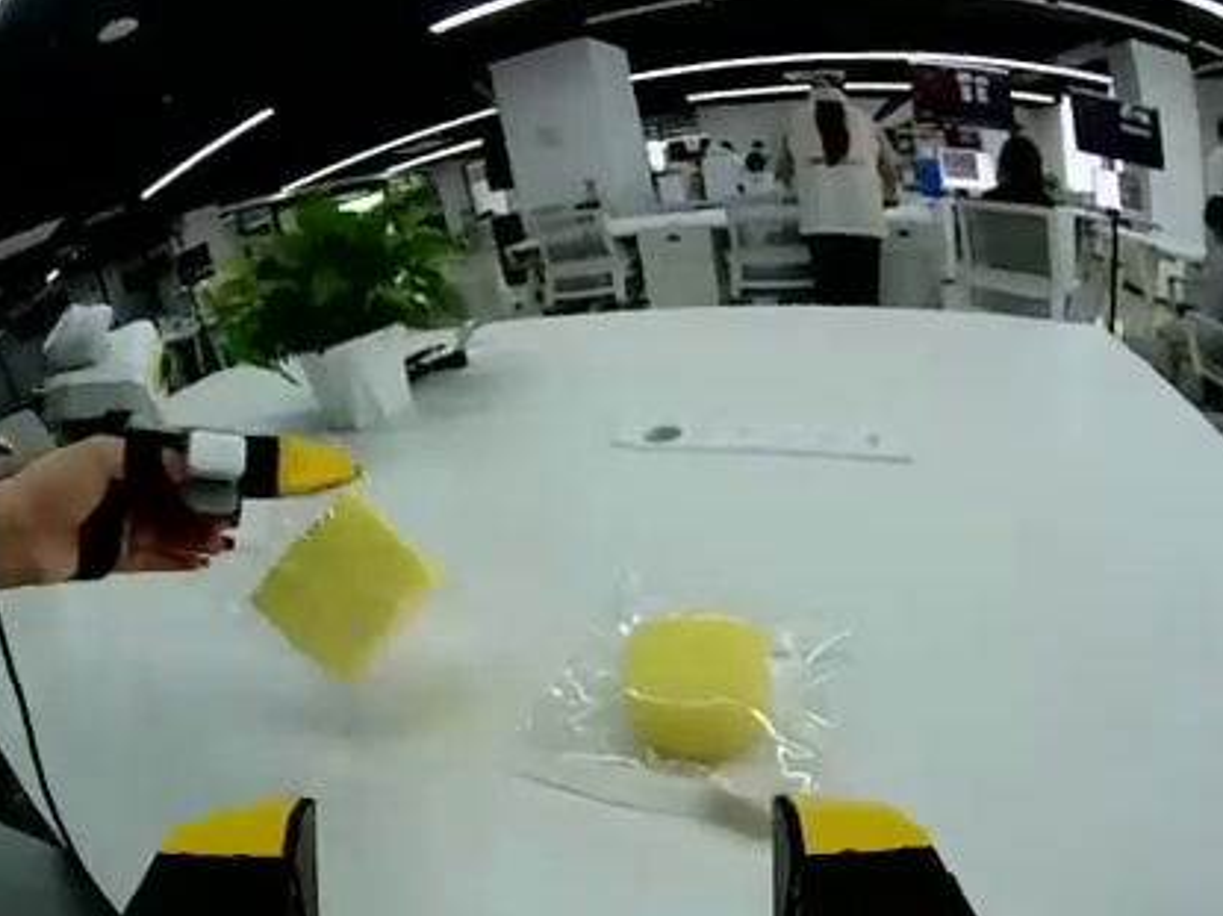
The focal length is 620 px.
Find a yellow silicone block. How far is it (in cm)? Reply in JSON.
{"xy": [346, 584], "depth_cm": 32.6}
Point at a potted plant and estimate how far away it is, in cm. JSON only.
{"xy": [325, 293], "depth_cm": 67.9}
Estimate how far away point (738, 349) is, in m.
0.832
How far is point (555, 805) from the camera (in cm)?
28.2
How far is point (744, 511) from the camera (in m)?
0.472
